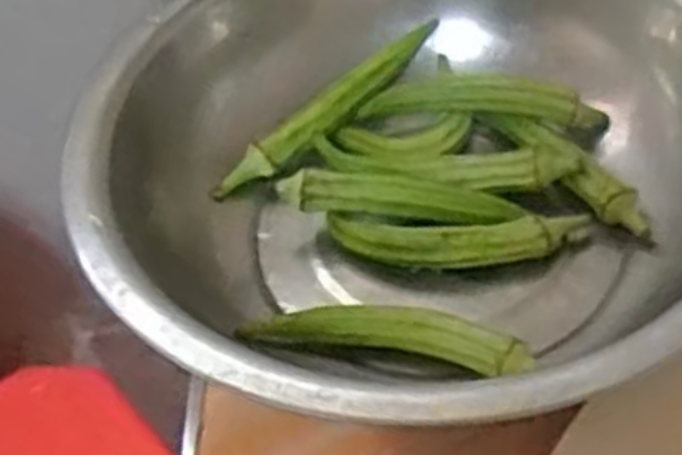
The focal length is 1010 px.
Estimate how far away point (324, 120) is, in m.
0.49
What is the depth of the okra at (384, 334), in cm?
41.9
